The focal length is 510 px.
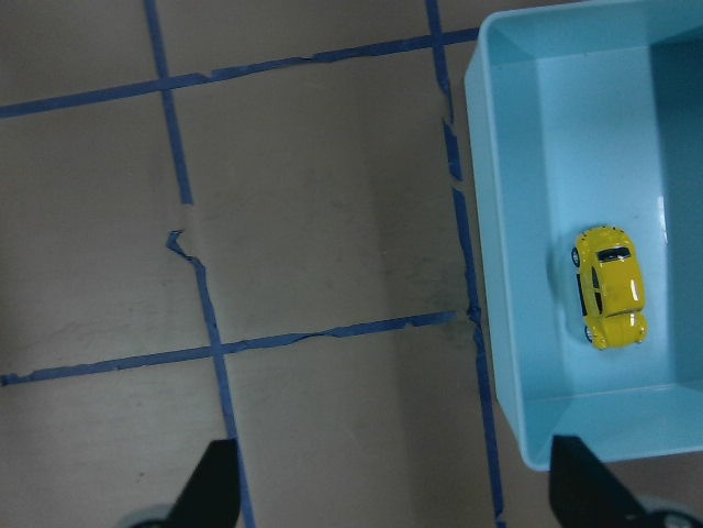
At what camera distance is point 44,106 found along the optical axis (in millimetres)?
441

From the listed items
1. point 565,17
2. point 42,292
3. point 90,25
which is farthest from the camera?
point 42,292

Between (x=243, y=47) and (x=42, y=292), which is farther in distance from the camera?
(x=42, y=292)

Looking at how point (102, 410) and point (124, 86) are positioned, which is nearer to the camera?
point (124, 86)

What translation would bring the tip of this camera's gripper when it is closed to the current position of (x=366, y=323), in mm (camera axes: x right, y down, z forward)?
(-3, -2, 304)

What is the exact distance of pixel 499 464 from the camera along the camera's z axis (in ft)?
1.575

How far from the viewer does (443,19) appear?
0.430 metres

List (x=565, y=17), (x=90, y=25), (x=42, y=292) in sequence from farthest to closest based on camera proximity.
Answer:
(x=42, y=292) > (x=90, y=25) > (x=565, y=17)

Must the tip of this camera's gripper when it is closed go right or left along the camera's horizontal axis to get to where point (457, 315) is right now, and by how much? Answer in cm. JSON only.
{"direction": "right", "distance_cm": 8.0}

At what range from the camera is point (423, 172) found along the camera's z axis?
1.465ft

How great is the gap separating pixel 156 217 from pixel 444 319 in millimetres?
275

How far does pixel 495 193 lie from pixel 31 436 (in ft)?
1.567

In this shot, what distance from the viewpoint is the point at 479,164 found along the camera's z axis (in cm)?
40.6

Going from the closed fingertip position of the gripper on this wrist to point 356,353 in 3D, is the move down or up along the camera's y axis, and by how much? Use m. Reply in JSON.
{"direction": "down", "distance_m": 0.026}

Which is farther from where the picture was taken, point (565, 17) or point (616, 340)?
point (616, 340)

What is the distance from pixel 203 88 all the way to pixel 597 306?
1.264 ft

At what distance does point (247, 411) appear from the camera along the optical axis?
0.476 m

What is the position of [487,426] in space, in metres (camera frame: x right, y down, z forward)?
(0.121, 0.155, 0.475)

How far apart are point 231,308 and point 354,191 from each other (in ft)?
0.505

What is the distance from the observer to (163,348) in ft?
1.538

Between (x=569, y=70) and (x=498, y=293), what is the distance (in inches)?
8.06

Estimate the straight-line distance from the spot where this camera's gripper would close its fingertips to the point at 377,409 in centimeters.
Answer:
32.5

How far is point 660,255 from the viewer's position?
45.3 centimetres

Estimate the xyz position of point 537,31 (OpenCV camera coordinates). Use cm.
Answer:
(13.1, -16.7, 37.0)

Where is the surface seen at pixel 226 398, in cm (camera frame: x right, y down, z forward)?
(-12.3, 12.9, 47.4)

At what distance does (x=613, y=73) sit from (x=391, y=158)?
20.3cm

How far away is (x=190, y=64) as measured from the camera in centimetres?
43.6
